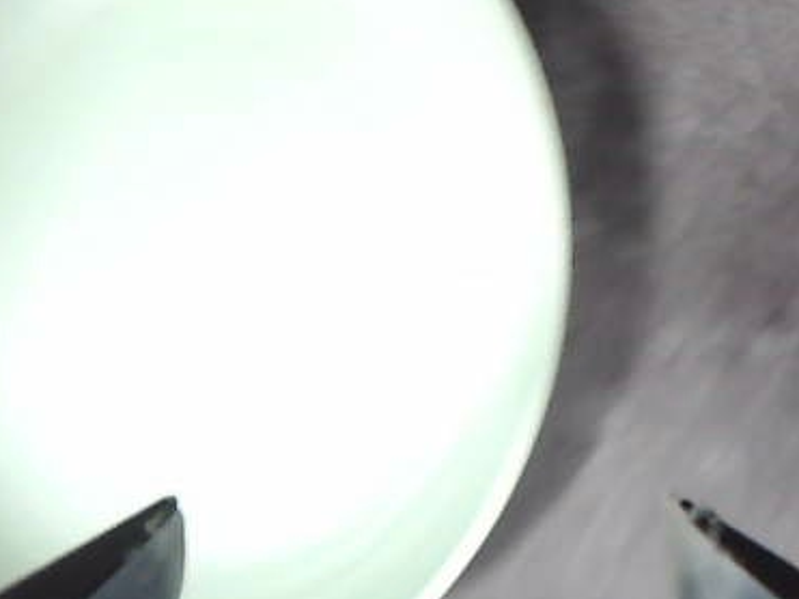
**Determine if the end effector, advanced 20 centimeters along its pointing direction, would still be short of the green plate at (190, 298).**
no

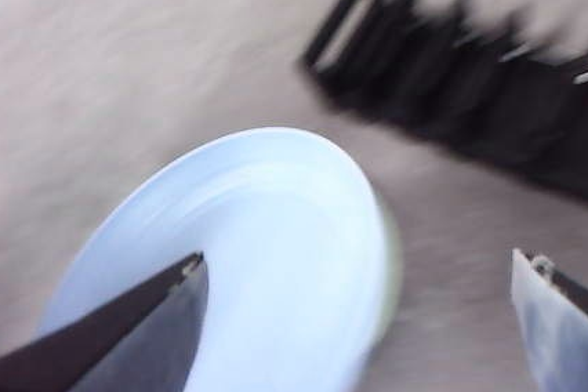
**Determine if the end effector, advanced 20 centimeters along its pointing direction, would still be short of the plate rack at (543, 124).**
yes

